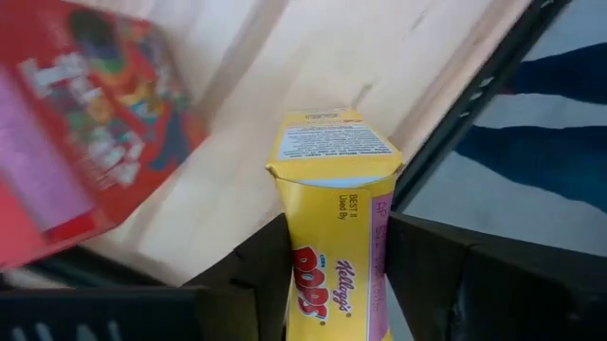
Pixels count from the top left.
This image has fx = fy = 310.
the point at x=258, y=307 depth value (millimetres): 61
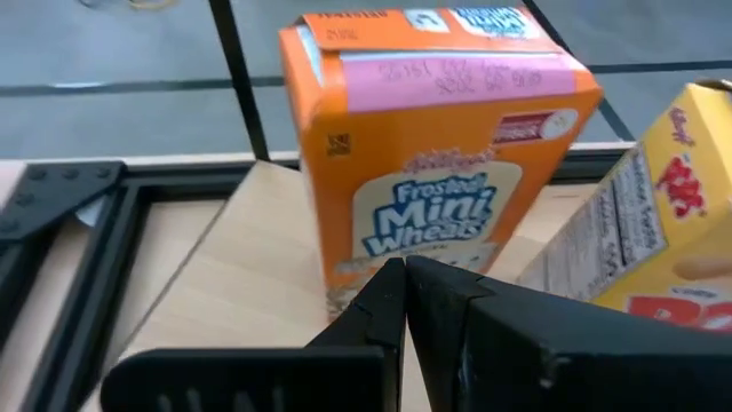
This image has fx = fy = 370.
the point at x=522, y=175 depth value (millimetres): 102
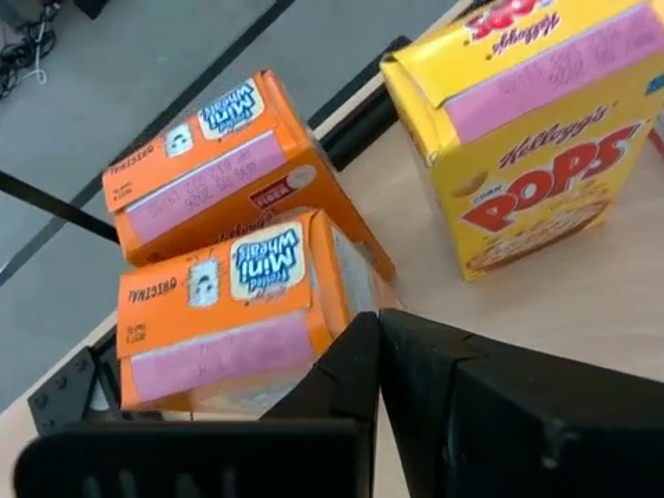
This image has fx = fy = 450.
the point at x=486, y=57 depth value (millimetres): 117
